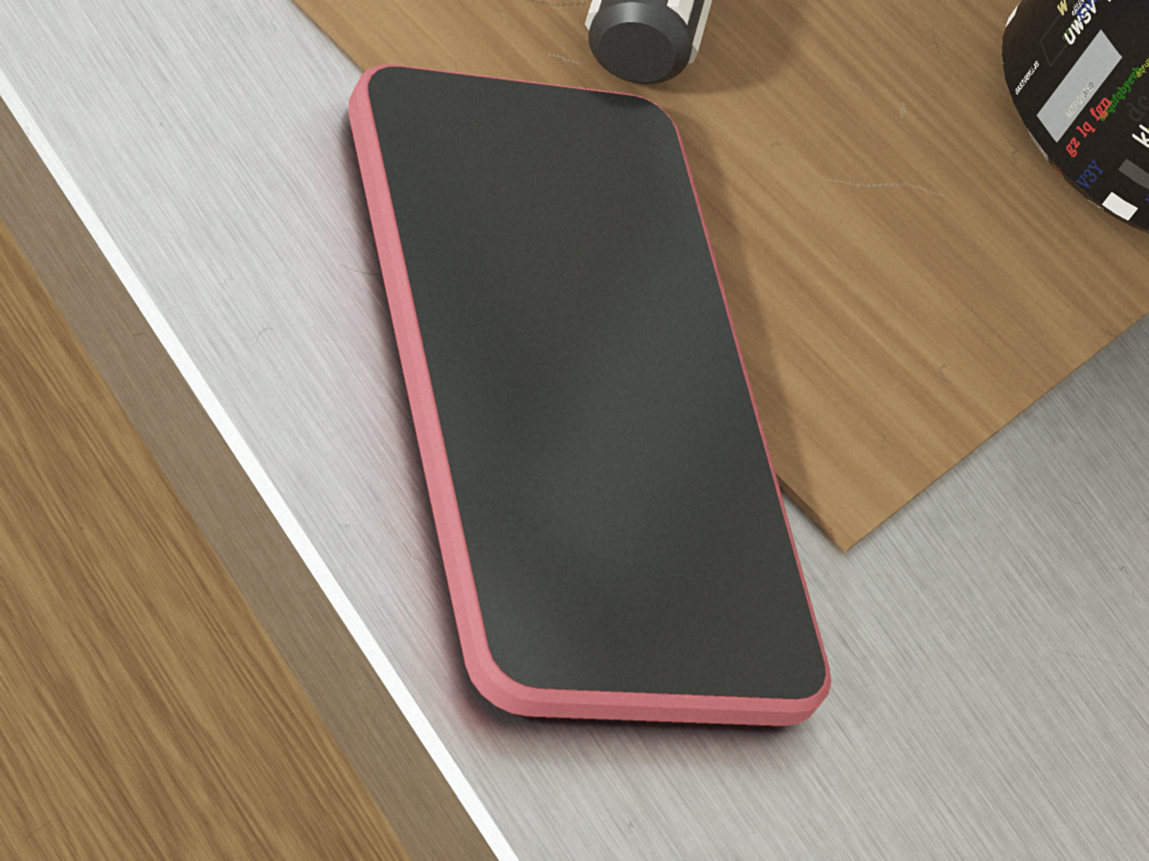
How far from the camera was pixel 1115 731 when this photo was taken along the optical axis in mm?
713

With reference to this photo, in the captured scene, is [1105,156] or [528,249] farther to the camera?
[1105,156]

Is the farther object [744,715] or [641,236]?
[641,236]

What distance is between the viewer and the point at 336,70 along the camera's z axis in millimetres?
737

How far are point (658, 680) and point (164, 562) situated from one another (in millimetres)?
1173

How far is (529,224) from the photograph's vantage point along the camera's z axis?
0.72m

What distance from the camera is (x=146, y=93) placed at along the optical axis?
0.71 meters

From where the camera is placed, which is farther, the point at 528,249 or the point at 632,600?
the point at 528,249

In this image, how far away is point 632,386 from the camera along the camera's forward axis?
2.302ft

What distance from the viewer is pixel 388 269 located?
0.70 meters

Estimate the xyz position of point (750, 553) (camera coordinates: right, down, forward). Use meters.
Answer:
(0.035, 0.024, 0.687)

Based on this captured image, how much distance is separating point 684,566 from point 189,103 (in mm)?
143

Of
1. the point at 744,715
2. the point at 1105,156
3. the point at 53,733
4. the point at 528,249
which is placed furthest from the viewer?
the point at 53,733

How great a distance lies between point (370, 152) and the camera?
71.4 cm

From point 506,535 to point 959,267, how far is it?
0.522ft

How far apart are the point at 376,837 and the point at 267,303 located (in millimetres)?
1094

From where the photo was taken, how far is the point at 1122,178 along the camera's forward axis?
31.18 inches

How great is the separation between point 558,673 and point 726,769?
0.04 m

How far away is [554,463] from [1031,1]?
201mm

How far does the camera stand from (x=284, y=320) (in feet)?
2.26

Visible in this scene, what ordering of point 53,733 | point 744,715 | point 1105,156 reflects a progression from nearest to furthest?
point 744,715 < point 1105,156 < point 53,733

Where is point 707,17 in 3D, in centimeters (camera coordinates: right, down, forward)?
(2.9, -9.2, 76.7)

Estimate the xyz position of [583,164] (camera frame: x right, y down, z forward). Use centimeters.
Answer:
(0.2, -5.7, 73.5)
